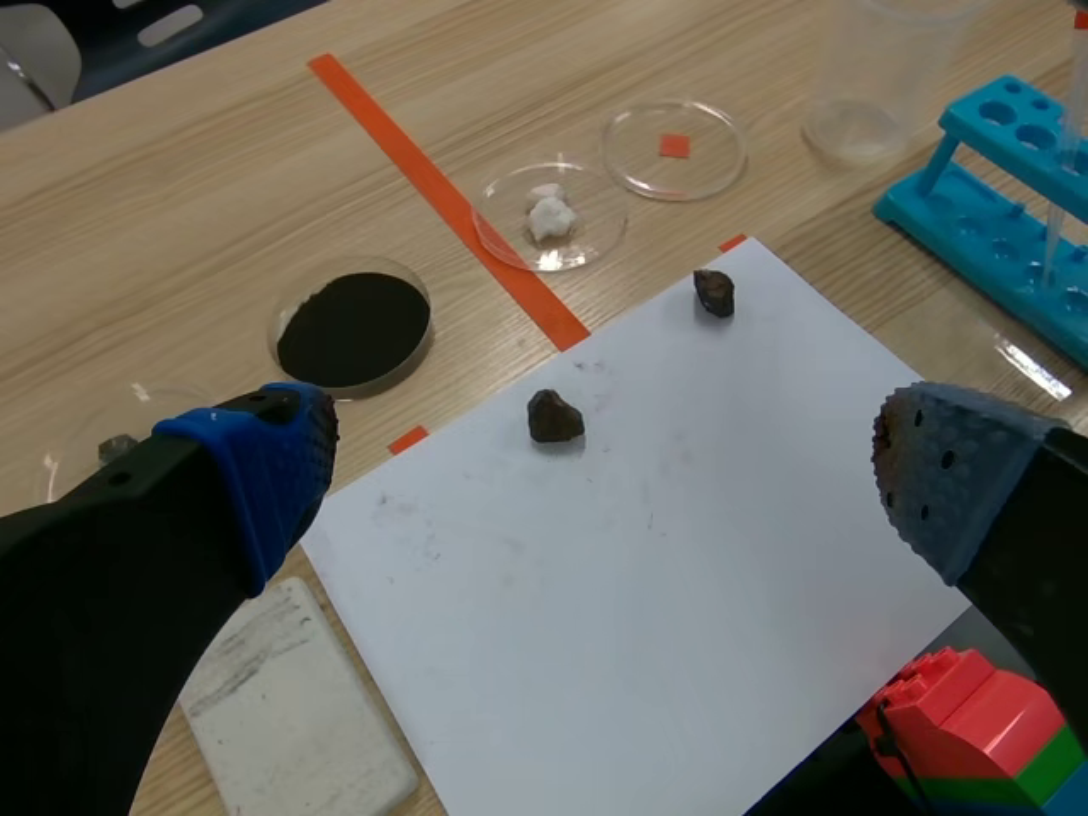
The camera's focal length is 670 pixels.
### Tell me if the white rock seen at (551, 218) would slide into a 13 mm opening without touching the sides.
No.

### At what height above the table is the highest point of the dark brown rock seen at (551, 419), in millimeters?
18 mm.

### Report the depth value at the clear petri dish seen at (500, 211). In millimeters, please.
415 mm.

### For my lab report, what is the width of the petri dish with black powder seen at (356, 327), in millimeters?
92 mm.

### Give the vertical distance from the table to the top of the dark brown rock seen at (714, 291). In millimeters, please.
19 mm.

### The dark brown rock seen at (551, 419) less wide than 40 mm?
Yes.

